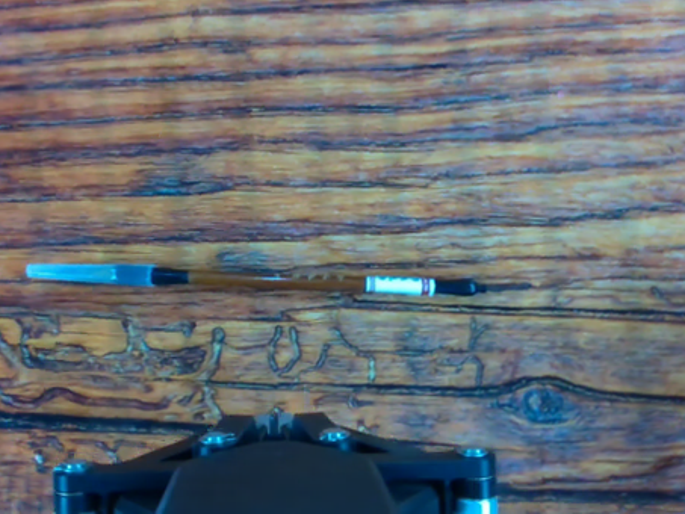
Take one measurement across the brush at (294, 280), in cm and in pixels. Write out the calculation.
Actual span ~ 25.1 cm
Opposite edges: (26, 272), (484, 286)
Span in the image = sqrt((484 - 26)**2 + (286 - 272)**2) = 458 px
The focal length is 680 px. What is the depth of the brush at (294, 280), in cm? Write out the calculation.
Depth = focal length * actual span / span in the image = 680 * 25.1 / 458 = 37.3 cm
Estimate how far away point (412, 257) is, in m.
0.374
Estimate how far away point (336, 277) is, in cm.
37.2
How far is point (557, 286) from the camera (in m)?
0.369
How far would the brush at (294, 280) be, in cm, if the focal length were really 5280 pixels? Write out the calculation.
Depth = focal length * actual span / span in the image = 5280 * 25.1 / 458 = 289.4 cm
